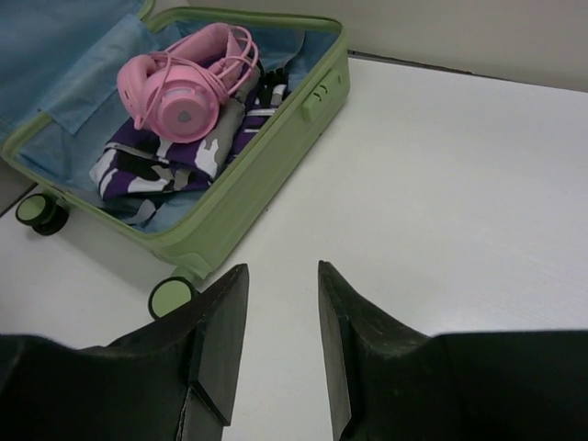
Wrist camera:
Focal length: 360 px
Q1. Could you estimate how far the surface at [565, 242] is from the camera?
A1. I'd say 0.383 m.

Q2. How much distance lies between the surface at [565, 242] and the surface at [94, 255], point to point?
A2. Just about 0.612 m.

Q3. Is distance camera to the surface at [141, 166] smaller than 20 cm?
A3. No.

